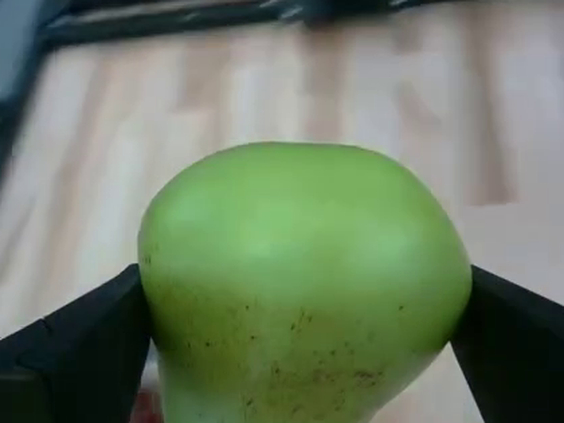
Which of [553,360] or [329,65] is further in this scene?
[329,65]

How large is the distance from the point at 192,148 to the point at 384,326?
14.32 inches

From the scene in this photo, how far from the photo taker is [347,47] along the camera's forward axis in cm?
43.1

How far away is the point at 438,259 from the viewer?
8.4 centimetres

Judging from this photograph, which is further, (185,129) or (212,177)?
(185,129)

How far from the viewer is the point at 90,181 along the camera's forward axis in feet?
1.385

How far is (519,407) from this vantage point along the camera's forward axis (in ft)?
0.263

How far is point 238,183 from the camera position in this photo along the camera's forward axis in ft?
0.275

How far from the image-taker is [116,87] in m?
0.471

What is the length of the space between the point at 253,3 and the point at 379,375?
46.4 centimetres

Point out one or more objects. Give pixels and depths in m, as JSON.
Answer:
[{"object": "green pear", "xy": [304, 278], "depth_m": 0.075}]

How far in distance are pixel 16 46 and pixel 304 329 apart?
1.933 ft

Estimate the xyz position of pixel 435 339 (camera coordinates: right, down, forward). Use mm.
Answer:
(30, 25, 87)

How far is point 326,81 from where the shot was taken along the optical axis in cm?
42.0

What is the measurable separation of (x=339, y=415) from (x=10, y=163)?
19.17 inches

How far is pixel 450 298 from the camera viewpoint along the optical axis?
0.086m

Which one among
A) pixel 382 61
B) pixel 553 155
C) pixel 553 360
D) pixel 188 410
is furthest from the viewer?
pixel 382 61

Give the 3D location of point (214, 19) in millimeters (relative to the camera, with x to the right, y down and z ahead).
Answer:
(-75, -210, 469)
